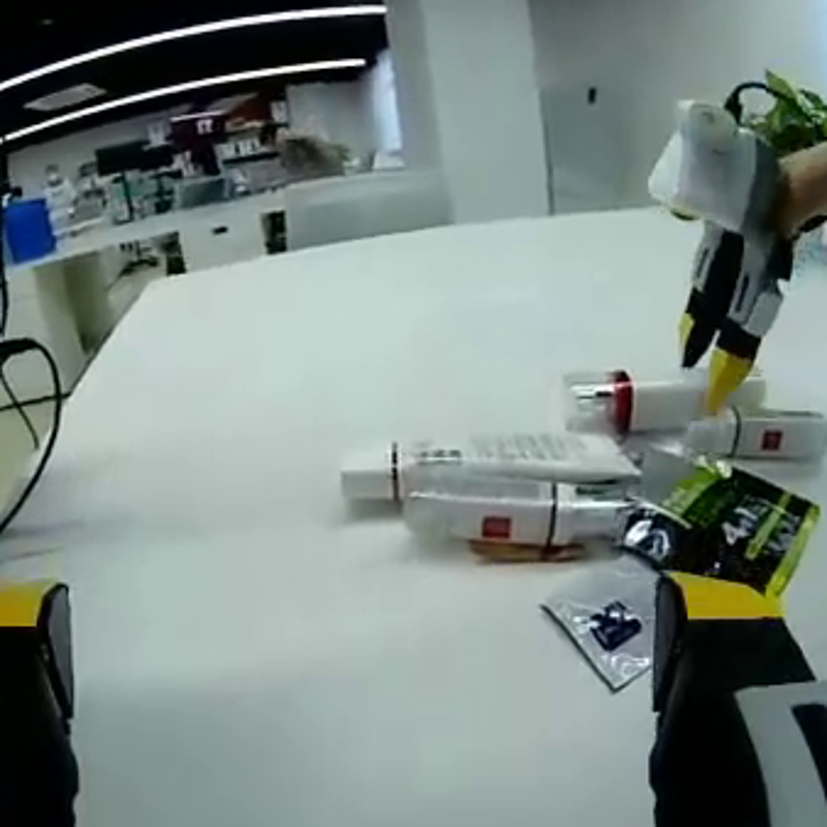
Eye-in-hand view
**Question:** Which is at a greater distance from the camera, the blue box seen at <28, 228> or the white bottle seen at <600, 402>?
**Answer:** The blue box.

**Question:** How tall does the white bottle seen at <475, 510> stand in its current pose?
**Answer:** 3.3 centimetres.

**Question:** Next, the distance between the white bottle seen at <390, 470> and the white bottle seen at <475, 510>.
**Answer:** 6.3 centimetres.

